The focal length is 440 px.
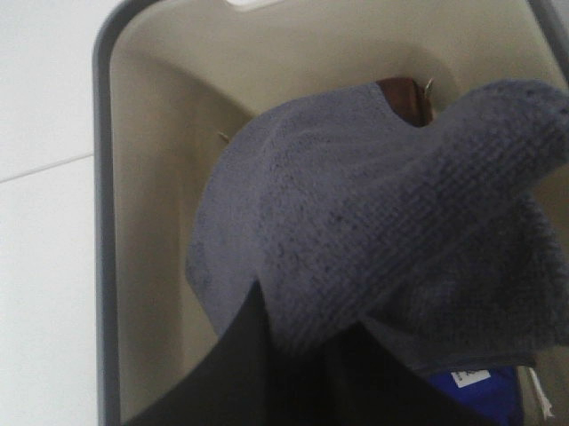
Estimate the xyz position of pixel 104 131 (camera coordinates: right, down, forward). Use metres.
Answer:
(-0.104, -0.038, 0.259)

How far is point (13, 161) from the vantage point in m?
0.514

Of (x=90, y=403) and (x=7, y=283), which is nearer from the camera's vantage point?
(x=90, y=403)

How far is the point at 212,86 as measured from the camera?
1.191 feet

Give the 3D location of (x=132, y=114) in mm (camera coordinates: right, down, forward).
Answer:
(-98, -54, 287)

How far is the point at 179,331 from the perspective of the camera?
268 millimetres

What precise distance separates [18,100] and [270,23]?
382 millimetres

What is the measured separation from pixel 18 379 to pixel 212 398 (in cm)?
47.6

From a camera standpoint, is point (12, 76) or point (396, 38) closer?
point (396, 38)

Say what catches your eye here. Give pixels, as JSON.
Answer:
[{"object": "folded towel", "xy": [391, 232]}]

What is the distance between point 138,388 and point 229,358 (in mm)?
170

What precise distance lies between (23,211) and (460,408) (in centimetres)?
53.3

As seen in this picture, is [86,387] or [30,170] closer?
[86,387]

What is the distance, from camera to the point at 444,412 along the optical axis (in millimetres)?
62

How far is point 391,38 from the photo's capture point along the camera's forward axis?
1.095 ft

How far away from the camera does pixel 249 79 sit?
0.365 meters

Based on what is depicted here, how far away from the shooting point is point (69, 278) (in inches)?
18.15

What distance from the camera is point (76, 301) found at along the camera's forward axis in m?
0.452
